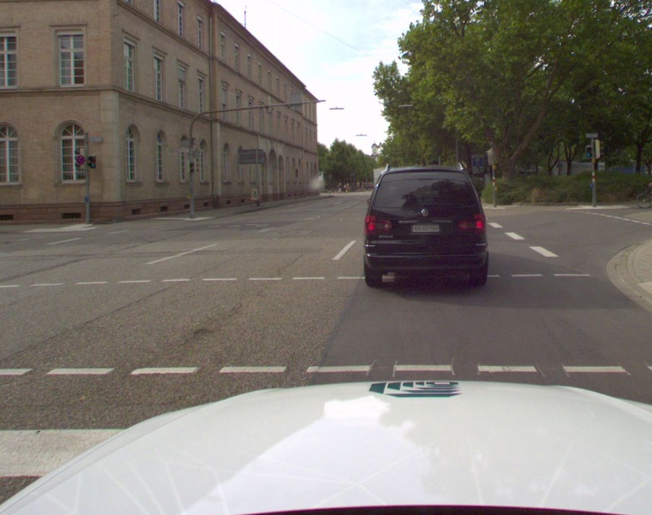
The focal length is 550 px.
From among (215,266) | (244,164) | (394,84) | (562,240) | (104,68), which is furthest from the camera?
(394,84)

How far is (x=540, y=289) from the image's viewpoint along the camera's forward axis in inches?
281

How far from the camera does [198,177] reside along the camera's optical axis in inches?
1388

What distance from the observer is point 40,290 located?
29.7ft

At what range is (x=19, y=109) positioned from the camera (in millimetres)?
25844

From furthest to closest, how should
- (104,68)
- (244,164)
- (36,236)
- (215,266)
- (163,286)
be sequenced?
1. (244,164)
2. (104,68)
3. (36,236)
4. (215,266)
5. (163,286)

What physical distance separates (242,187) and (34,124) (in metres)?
18.5

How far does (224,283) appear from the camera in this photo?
8.66 m

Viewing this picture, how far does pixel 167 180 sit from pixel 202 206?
487 centimetres

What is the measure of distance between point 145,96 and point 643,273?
2606cm

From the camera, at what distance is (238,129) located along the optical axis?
1641 inches

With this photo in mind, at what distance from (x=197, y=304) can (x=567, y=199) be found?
24.1 m

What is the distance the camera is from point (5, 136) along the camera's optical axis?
26.3 m

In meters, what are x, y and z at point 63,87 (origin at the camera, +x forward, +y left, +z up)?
(25.63, 11.53, 7.64)

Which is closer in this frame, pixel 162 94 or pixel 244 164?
pixel 162 94

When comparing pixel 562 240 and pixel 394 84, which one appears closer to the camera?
pixel 562 240

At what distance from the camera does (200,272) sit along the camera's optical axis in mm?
9630

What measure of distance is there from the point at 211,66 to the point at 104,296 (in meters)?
31.8

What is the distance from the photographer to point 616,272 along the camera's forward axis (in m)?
8.18

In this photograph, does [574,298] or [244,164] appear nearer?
[574,298]

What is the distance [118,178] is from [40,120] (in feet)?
13.8

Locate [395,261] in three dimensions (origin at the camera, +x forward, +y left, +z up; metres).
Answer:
(6.91, -0.91, -0.04)

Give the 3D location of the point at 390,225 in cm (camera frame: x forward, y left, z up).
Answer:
(695, -86, 41)
